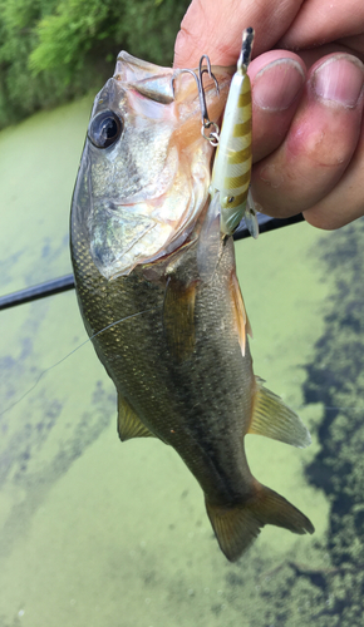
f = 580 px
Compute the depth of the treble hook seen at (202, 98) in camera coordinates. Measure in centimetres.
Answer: Looking through the camera, the treble hook seen at (202, 98) is about 14.3 centimetres away.
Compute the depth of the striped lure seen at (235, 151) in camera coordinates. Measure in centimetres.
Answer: Looking through the camera, the striped lure seen at (235, 151) is about 13.5 centimetres away.
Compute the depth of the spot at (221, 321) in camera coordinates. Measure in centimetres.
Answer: Looking through the camera, the spot at (221, 321) is about 18.8 centimetres away.
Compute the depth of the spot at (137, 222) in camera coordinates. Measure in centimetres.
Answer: Looking through the camera, the spot at (137, 222) is about 17.1 centimetres away.
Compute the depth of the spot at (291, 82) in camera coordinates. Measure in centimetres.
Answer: Looking through the camera, the spot at (291, 82) is about 15.1 centimetres away.
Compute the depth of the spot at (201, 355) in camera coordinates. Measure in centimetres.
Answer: Looking through the camera, the spot at (201, 355) is about 19.4 centimetres away.
